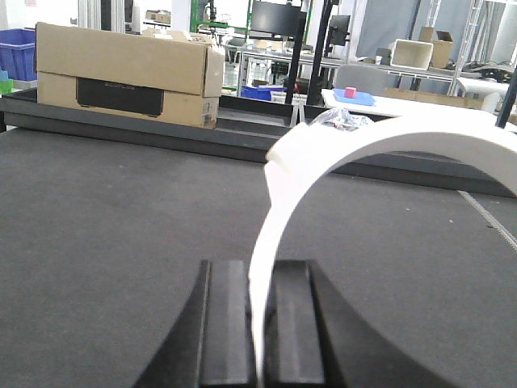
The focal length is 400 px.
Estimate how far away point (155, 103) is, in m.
1.102
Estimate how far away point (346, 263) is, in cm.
69.4
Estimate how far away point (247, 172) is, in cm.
103.2
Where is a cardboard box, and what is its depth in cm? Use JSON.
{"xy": [166, 80], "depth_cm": 107.8}
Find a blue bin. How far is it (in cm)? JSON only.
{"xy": [13, 54], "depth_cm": 165.5}
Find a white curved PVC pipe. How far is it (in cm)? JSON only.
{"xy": [472, 132], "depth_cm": 12.6}
